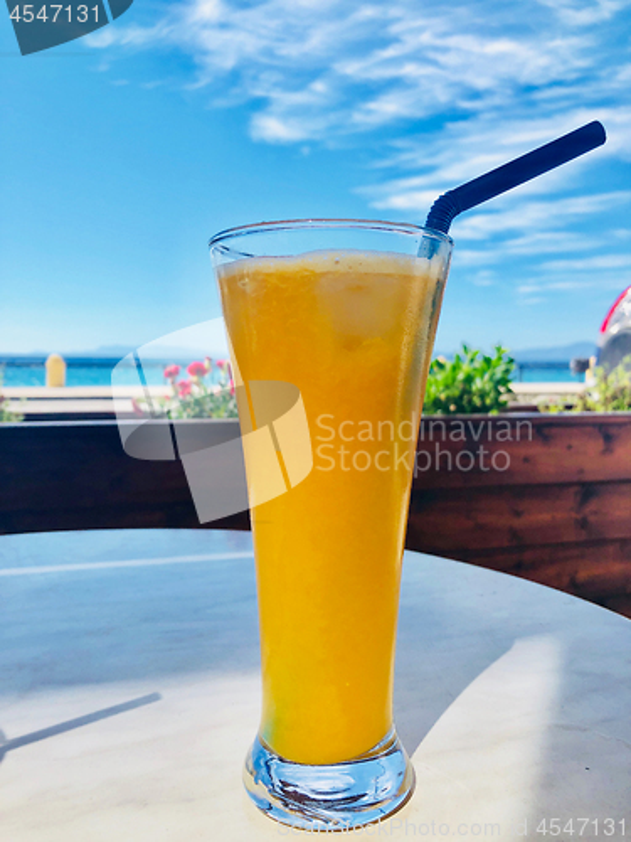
Seen from the camera, the glass base at [330, 787] lies at a depth of 0.231 m.
The z-distance from the camera to the tall glass at [337, 502] is 0.234 m.
A string stretched from the blue drinking straw at [514, 174] to the tall glass at [337, 502] would measure 0.134 m.
